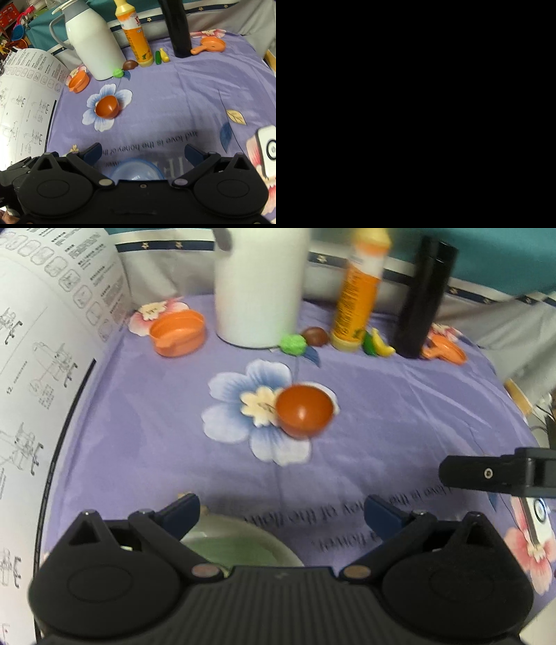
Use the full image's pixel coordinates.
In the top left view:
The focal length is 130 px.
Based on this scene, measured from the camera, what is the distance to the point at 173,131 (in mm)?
257

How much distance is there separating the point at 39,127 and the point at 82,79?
269 mm

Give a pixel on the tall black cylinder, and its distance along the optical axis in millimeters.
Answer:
[178, 27], 288 millimeters

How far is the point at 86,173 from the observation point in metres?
0.06

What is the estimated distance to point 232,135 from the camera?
0.667 ft

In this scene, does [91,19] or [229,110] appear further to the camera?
[91,19]

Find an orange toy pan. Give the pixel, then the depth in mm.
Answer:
(211, 45), 355 mm

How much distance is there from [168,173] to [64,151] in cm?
30.9

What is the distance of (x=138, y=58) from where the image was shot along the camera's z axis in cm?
37.0

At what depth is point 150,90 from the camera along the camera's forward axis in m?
0.34

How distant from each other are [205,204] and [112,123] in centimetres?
30.1

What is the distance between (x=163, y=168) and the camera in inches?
8.75

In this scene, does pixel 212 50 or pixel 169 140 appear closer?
pixel 169 140

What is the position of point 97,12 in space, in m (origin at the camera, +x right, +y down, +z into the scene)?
(-0.155, -0.347, 0.312)

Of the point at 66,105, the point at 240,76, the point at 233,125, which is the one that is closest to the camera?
the point at 233,125

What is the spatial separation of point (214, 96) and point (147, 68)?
0.22 metres

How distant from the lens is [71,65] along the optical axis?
22.46 inches

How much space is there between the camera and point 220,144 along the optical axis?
0.672 feet

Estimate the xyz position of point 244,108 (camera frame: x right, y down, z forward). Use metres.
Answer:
(0.227, -0.011, 0.217)
